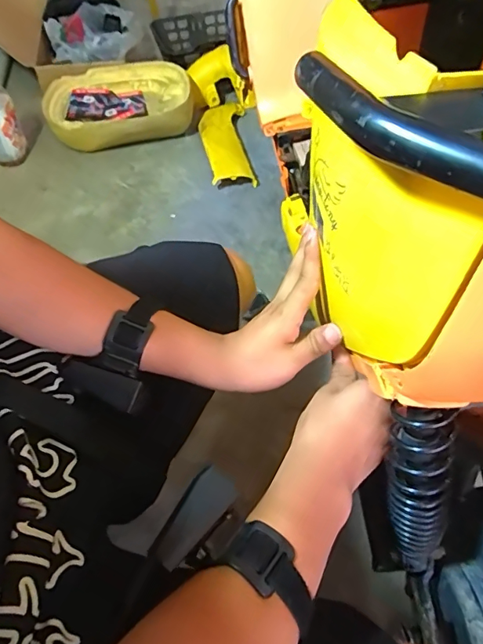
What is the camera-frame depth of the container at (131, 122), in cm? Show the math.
Edges: (43, 115), (192, 88)
Physical size parallel to the image plane: about 40.4 cm
Size in the image = sqrt((192 - 43)^2 + (115 - 88)^2) = 151 px
Focal length: about 460 px
Distance = focal length * physical size / size in the image = 460 * 40.4 / 151 = 123.1 cm
